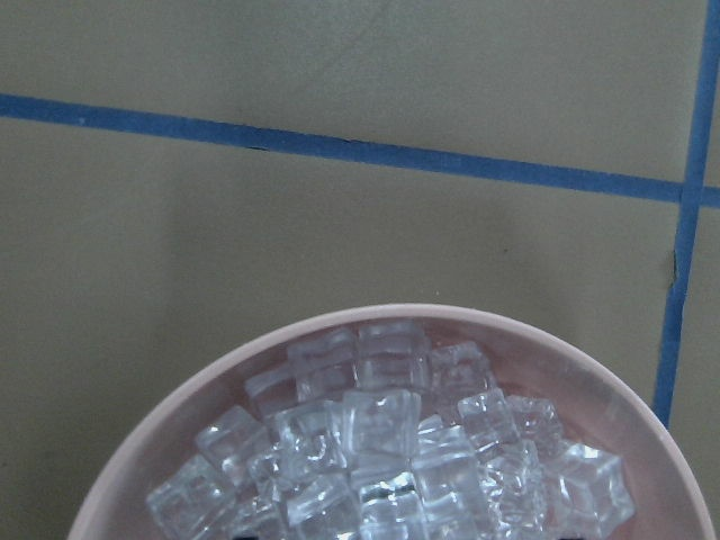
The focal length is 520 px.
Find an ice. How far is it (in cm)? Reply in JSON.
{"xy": [321, 360], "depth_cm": 18.5}
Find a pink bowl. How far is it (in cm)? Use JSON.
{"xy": [603, 413], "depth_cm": 17.4}
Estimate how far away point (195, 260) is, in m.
0.239
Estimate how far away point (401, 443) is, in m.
0.185
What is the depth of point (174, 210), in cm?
23.8
